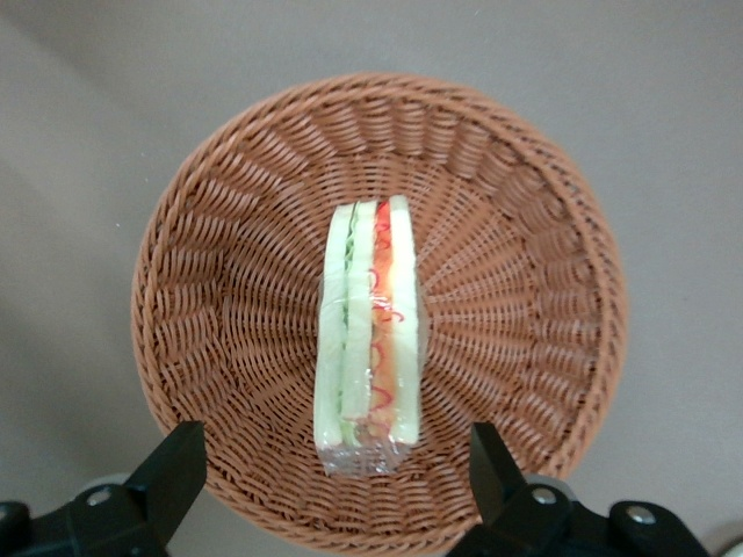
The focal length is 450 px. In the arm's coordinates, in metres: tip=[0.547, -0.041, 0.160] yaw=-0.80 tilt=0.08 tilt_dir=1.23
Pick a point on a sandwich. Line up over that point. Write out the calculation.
Sandwich: at (372, 337)
Going straight down, the gripper lands at: (349, 396)
Error right in the image ~ 0.010 m
Error up in the image ~ 0.021 m
Image right, in the arm's axes = (cos(yaw), sin(yaw)) = (cos(-0.80), sin(-0.80)) = (0.697, -0.717)
Image up, in the arm's axes = (-sin(yaw), cos(yaw)) = (0.717, 0.697)
Move = error right * image right + error up * image up = 0.010 * (0.697, -0.717) + 0.021 * (0.717, 0.697) = (0.022, 0.007) m
Target = tip + move = (0.547, -0.041) + (0.022, 0.007) = (0.569, -0.034) m
Length of the move = sqrt(0.022**2 + 0.007**2) = 0.023 m
Already lined up (within 0.02 m)? 0.023 >= 0.02, so no
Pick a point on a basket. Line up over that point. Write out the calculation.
Basket: at (523, 232)
Going straight down, the gripper lands at: (349, 396)
Error right in the image ~ 0.106 m
Error up in the image ~ 0.072 m
Image right, in the arm's axes = (cos(yaw), sin(yaw)) = (cos(-0.80), sin(-0.80)) = (0.697, -0.717)
Image up, in the arm's axes = (-sin(yaw), cos(yaw)) = (0.717, 0.697)
Move = error right * image right + error up * image up = 0.106 * (0.697, -0.717) + 0.072 * (0.717, 0.697) = (0.126, -0.026) m
Target = tip + move = (0.547, -0.041) + (0.126, -0.026) = (0.673, -0.067) m
Length of the move = sqrt(0.126**2 + (-0.026)**2) = 0.129 m
Already lined up (within 0.02 m)? 0.129 >= 0.02, so no
